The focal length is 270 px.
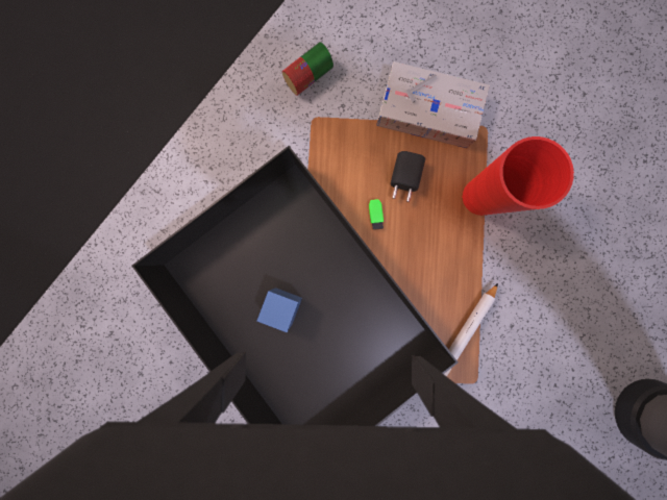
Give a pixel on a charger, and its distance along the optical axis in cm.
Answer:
(408, 172), 33.5 cm

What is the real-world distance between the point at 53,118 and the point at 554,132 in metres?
1.72

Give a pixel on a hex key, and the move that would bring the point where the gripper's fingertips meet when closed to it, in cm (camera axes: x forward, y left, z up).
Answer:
[418, 86], offset (22.4, -10.8, 25.3)

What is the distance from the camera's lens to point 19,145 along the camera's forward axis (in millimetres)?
1123

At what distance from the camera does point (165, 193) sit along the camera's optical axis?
365mm

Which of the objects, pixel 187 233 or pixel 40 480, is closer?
pixel 40 480

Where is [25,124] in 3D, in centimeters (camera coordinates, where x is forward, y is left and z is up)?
(112.6, 130.4, 53.2)

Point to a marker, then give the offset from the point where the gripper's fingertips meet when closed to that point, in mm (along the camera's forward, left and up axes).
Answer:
[472, 323], offset (229, -179, -45)

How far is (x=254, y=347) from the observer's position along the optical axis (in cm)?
35.0

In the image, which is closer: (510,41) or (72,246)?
(510,41)

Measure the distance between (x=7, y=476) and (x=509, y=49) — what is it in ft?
2.91

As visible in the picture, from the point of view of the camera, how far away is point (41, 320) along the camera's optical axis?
1.181ft

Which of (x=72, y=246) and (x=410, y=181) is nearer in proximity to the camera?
(x=410, y=181)

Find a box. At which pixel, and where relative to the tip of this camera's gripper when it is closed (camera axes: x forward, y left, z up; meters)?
(434, 105), offset (0.227, -0.129, 0.231)

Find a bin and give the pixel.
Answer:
(332, 322)

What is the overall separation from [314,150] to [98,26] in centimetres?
149.6

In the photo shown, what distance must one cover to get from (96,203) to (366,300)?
4.289 feet

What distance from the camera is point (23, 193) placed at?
111.5cm

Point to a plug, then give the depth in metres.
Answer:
(376, 214), 0.350 metres

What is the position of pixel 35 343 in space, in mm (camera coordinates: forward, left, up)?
(359, 402, -126)

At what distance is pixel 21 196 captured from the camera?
111.4 centimetres

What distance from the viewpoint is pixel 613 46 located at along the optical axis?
0.36 metres

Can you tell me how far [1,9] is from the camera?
114.7 centimetres
